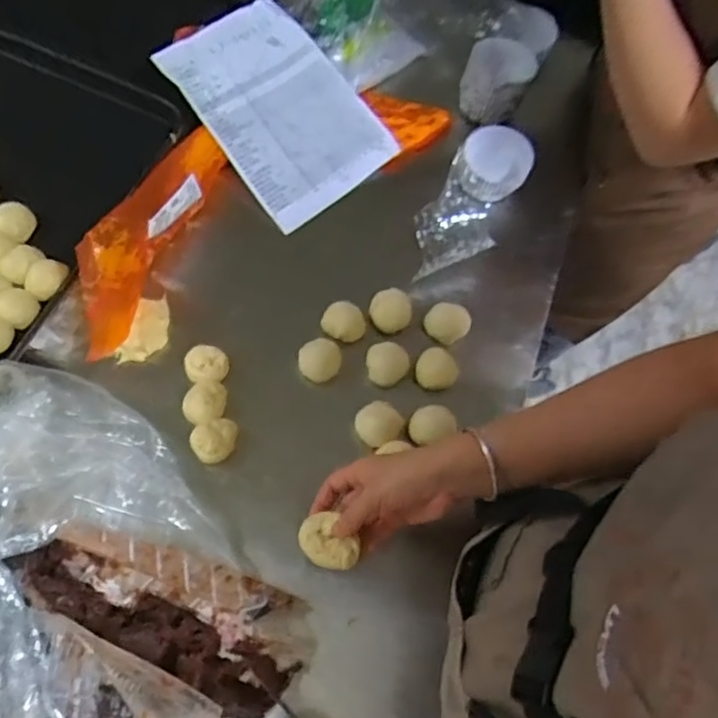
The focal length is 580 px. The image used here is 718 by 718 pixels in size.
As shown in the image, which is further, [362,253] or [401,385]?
[362,253]

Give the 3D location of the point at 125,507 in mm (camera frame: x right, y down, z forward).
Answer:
(-252, 160, 586)

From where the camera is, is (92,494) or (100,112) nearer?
(92,494)

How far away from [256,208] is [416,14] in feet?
1.306

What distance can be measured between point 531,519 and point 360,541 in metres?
0.151

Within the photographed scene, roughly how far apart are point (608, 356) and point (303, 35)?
4.455 feet

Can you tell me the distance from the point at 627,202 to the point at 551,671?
25.96 inches

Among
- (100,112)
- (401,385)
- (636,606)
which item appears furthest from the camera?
(100,112)

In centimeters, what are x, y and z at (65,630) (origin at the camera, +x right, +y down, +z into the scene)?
(-28.4, 26.2, 51.0)

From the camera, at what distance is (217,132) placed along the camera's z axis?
0.790 meters

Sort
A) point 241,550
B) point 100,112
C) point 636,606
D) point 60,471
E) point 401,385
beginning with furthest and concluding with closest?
point 100,112
point 401,385
point 241,550
point 60,471
point 636,606

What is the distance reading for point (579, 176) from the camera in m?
0.949

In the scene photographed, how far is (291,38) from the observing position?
2.834 ft

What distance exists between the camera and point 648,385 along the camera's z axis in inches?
18.47

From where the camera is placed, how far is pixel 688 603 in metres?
0.263

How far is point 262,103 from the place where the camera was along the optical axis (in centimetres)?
82.0

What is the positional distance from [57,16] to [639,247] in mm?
984

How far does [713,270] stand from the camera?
184.4 centimetres

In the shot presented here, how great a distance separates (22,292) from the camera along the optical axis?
0.660m

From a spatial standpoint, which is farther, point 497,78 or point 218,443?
point 497,78

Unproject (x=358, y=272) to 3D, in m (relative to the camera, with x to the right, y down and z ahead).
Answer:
(-0.005, -0.128, 0.891)

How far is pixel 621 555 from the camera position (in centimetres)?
32.9

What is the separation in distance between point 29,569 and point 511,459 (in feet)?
1.570
